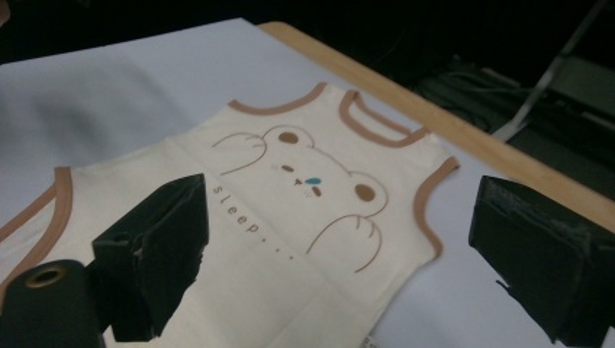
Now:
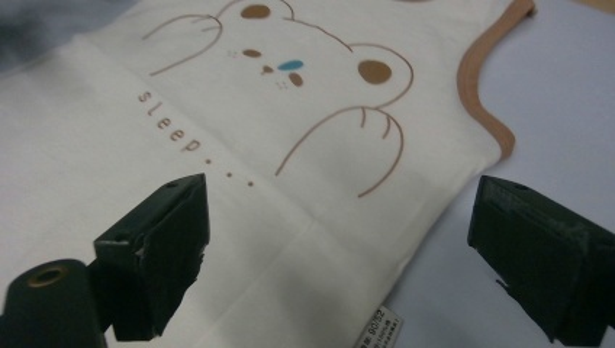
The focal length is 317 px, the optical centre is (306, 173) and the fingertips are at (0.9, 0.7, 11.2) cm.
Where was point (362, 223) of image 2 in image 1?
[357, 288]
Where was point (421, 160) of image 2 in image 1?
[391, 253]
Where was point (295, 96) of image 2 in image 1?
[316, 203]
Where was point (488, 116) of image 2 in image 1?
[429, 231]
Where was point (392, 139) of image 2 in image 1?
[375, 239]
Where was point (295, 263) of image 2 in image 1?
[318, 309]
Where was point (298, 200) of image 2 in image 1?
[320, 271]
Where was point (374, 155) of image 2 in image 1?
[364, 248]
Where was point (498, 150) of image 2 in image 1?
[433, 252]
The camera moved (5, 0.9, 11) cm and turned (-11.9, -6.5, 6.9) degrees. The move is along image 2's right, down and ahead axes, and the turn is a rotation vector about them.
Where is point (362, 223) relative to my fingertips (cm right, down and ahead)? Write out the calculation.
Match in image 1: (357, 288)
Lens distortion: small
Corrected for the turn = (357, 288) rotated by (11.9, 6.5, -6.9) degrees = (401, 211)
Parallax in x = 401 - 362 = 39 px
Pixels from centre = 401 - 306 = 95 px
Depth = (focal length * move right - pixels from centre * move ahead) / parallax = (317 * 5 - 95 * 11) / 39 = (1585 - 1045) / 39 = 540 / 39 = 13.8 cm
Right of the camera = (x - centre x) * depth / focal length = (362 - 306) * 13.8 / 317 = 2.4 cm
Down from the camera = (y - centre y) * depth / focal length = (223 - 173) * 13.8 / 317 = 2.2 cm
Offset = (right, down, depth) - fingertips = (2.4, 2.2, 13.8) - (0.9, 0.7, 11.2) = (1.5, 1.5, 2.6) cm
If I closed now, would that point be between the fingertips? no
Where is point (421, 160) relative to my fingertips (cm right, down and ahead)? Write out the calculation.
Match in image 1: (391, 253)
Lens distortion: small, but the parallax is too slight for a reliable depth
Estimated depth ~ 15.9 cm
Right of the camera = (x - centre x) * depth / focal length = (421 - 306) * 15.9 / 317 = 5.8 cm
Down from the camera = (y - centre y) * depth / focal length = (160 - 173) * 15.9 / 317 = -0.7 cm
Offset = (right, down, depth) - fingertips = (5.8, -0.7, 15.9) - (0.9, 0.7, 11.2) = (4.9, -1.4, 4.7) cm
If I closed now, would that point be between the fingertips? no
